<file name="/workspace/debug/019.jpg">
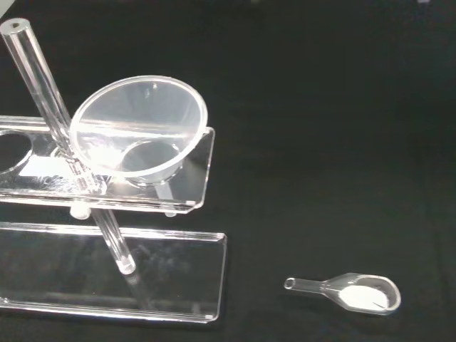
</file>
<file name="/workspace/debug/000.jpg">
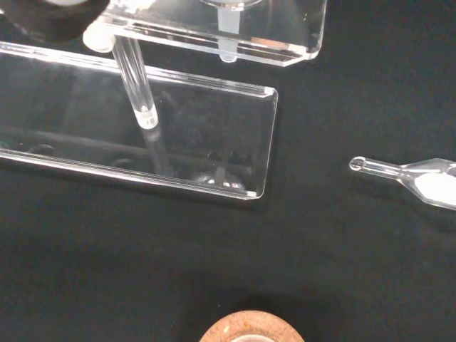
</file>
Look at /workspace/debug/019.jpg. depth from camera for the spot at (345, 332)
404 millimetres
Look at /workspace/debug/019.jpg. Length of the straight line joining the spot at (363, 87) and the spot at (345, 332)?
361 millimetres
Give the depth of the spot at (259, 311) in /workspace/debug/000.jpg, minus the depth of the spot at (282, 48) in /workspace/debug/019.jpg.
-418 millimetres
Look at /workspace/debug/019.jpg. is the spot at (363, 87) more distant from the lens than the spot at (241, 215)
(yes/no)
yes
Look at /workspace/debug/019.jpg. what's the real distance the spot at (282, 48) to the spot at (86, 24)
348 millimetres
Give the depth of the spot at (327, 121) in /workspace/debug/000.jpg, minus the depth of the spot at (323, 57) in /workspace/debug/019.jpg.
-322 millimetres
